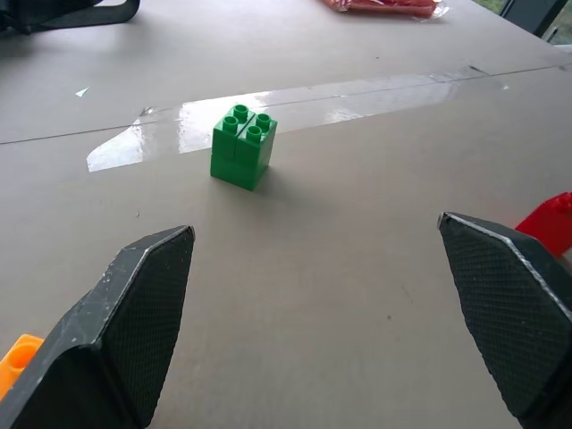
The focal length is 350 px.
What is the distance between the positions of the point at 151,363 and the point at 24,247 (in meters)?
0.147

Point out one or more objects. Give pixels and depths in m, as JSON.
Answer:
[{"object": "tape strip", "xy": [294, 104], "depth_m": 0.320}]

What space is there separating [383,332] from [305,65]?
0.978ft

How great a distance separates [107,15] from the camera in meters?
0.356

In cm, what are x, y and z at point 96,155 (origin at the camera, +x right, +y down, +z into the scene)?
(-12.4, -3.9, 22.9)

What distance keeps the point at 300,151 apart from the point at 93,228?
0.503 feet

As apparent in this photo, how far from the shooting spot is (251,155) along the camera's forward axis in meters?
0.218

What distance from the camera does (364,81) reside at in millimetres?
378

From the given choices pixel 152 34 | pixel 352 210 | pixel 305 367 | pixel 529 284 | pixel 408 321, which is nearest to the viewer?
pixel 529 284

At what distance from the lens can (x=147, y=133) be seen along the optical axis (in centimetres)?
25.4

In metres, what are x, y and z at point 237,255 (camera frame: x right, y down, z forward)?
(-0.027, 0.022, 0.198)

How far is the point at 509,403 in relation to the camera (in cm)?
6.9

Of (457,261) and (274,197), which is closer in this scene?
(457,261)

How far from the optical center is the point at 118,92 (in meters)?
0.282

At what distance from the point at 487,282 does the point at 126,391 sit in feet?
0.252

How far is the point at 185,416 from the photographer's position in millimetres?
139

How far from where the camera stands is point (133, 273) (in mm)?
68

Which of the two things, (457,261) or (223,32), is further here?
(223,32)
